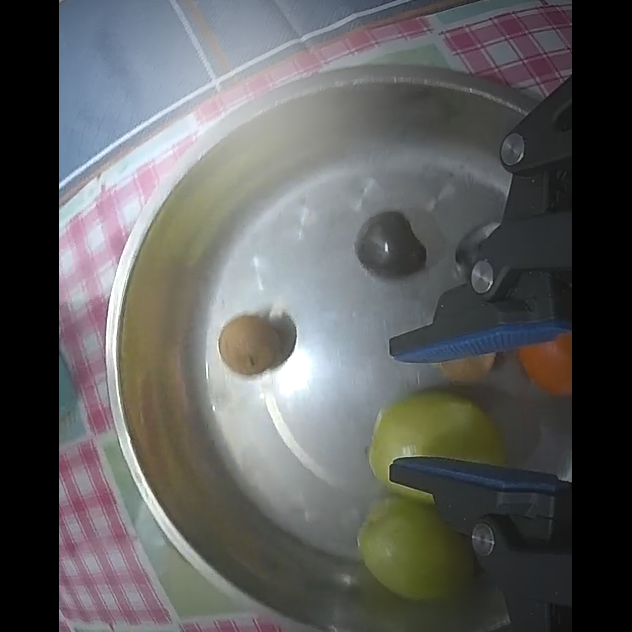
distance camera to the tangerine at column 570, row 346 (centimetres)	12.4
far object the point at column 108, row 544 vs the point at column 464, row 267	point at column 108, row 544
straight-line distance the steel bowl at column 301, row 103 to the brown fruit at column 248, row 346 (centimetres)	9.6
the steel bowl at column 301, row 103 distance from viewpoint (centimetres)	14.9
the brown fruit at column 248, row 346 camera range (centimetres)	16.2
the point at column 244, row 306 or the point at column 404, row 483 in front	point at column 404, row 483
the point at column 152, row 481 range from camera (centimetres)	16.2
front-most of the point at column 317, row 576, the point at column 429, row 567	point at column 429, row 567
